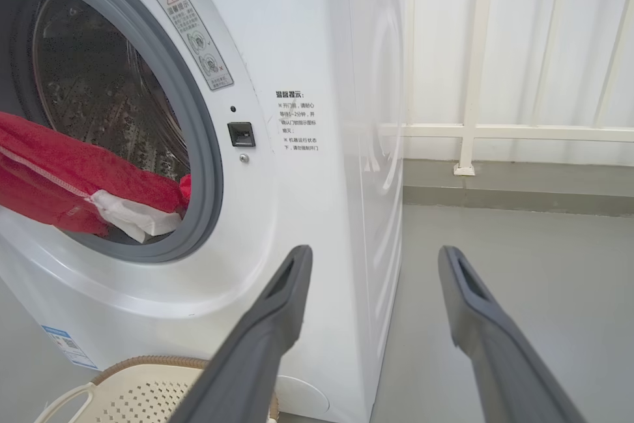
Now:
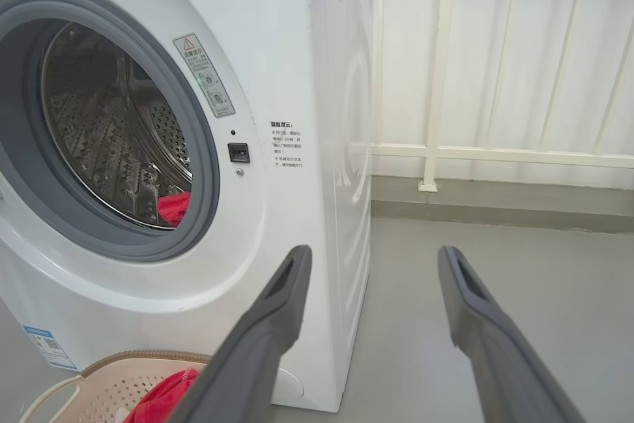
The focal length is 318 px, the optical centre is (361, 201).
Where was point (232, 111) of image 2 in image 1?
[230, 81]
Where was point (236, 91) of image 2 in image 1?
[232, 54]
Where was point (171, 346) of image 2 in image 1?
[186, 352]
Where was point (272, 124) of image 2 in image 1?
[278, 94]
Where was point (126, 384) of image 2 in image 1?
[141, 390]
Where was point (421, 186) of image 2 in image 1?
[457, 170]
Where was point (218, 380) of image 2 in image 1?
on the gripper
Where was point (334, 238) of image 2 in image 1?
[362, 237]
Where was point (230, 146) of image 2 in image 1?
[231, 126]
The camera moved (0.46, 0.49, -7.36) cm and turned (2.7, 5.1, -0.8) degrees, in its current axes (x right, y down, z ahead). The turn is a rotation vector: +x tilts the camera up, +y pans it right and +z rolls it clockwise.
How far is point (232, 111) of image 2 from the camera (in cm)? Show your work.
In image 1: (230, 81)
Lens distortion: small
With the camera's turn undone = (230, 81) rotated by (-2.7, -5.1, 0.8) degrees = (200, 91)
Parallax in x = 200 − 232 = -32 px
Pixels from centre = 200 − 361 = -161 px
Depth = (focal length × move right − pixels from centre × move ahead) ÷ parallax = (318 × 0.46 − (-161) × (-7.36)) ÷ (-32) = (146.28 − 1184.96) ÷ (-32) = -1038.68 ÷ (-32) = 32.5 cm
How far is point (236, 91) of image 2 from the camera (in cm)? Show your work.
In image 1: (232, 54)
Lens distortion: small
With the camera's turn undone = (232, 54) rotated by (-2.7, -5.1, 0.8) degrees = (203, 64)
Parallax in x = 203 − 236 = -33 px
Pixels from centre = 203 − 361 = -158 px
Depth = (focal length × move right − pixels from centre × move ahead) ÷ parallax = (318 × 0.46 − (-158) × (-7.36)) ÷ (-33) = (146.28 − 1162.88) ÷ (-33) = -1016.6 ÷ (-33) = 30.8 cm
